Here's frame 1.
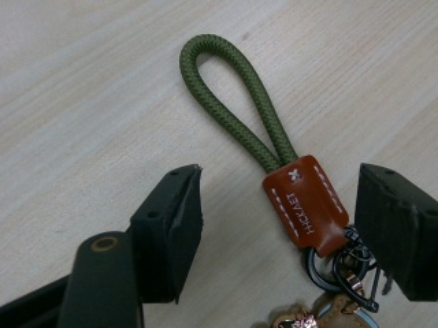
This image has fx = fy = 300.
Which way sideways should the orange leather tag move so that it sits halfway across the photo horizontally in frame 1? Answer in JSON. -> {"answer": "left"}
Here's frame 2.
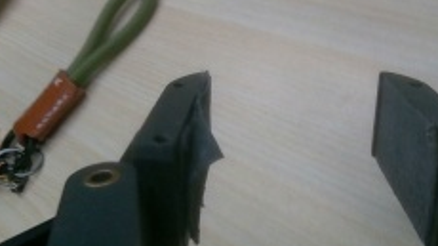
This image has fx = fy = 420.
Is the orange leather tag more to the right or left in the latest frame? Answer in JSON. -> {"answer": "left"}
